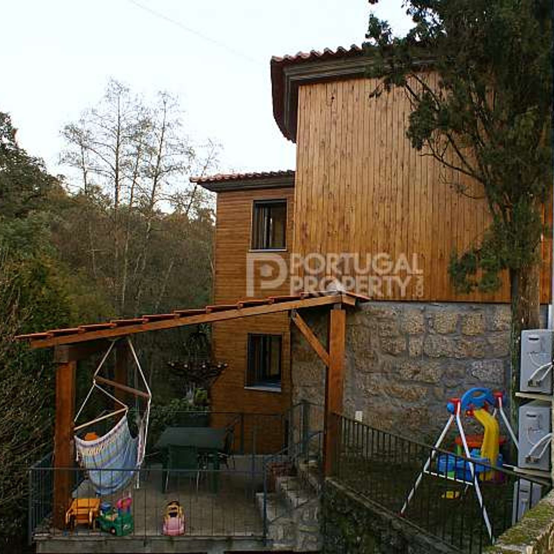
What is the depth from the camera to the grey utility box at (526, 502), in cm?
462.5
